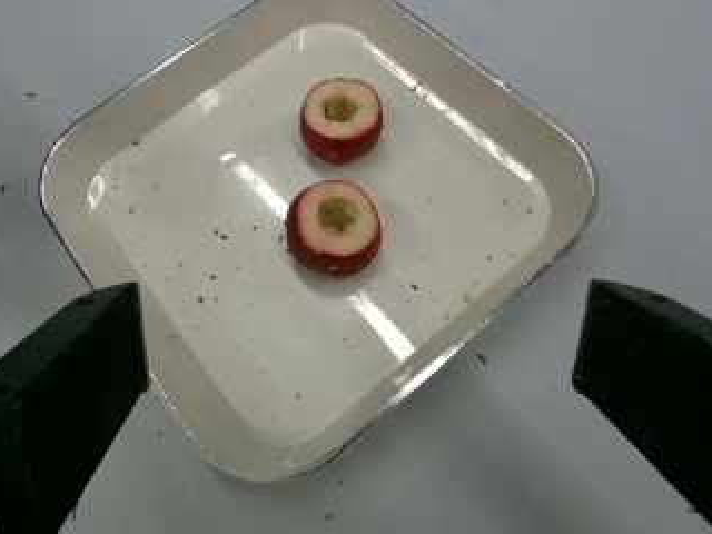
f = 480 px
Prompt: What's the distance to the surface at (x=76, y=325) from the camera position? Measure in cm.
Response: Around 7.0 centimetres

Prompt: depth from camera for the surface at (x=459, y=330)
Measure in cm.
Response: Around 14.5 centimetres

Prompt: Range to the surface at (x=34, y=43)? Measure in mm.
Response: Around 213 millimetres

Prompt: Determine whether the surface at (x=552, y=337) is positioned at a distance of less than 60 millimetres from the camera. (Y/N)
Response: N

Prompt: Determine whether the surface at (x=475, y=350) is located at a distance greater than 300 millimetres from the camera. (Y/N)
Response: N

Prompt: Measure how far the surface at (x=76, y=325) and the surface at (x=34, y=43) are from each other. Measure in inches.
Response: Around 8.4 inches

